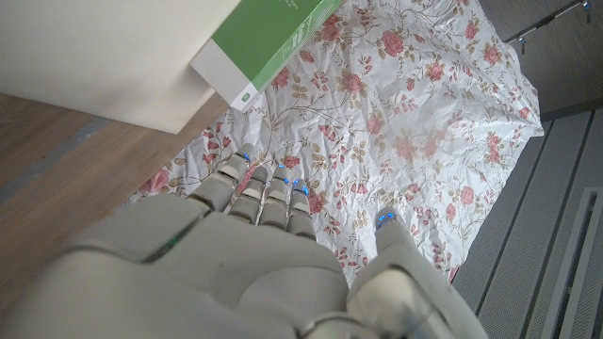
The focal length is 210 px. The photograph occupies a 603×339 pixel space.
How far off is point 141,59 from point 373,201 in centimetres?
57.8

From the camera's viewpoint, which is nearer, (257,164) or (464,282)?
(257,164)

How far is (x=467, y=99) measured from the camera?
75.2 cm

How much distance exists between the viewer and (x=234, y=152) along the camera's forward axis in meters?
0.508

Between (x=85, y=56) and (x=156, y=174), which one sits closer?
(x=85, y=56)

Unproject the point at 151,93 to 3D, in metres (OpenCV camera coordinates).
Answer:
(-0.162, -0.081, 0.222)

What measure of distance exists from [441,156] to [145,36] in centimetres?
76.9

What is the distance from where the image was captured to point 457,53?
775 millimetres

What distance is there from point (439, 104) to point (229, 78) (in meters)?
0.707

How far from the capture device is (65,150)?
20.6 cm

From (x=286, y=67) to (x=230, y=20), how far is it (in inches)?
14.14

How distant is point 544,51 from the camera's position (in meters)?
1.530

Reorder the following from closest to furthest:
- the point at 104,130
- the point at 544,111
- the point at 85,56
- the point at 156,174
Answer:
the point at 85,56
the point at 104,130
the point at 156,174
the point at 544,111

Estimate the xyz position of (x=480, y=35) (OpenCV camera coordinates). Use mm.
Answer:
(687, -514, 828)

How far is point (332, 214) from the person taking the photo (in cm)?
57.2

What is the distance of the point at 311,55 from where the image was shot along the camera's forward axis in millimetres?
589

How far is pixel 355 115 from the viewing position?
604 millimetres

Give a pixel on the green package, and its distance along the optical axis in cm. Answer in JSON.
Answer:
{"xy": [268, 39], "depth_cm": 23.6}
